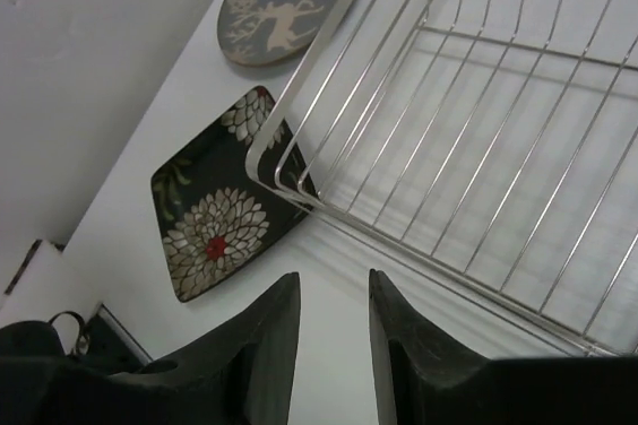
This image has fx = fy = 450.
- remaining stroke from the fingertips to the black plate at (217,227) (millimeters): 233
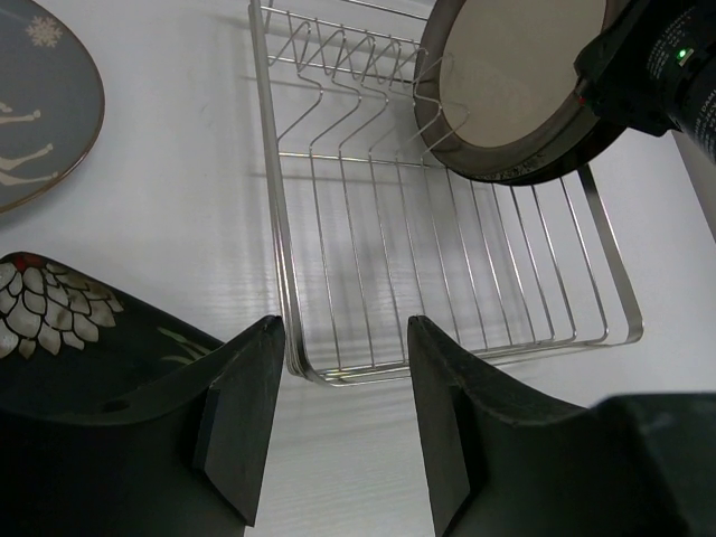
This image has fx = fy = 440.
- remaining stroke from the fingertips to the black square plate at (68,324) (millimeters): 75
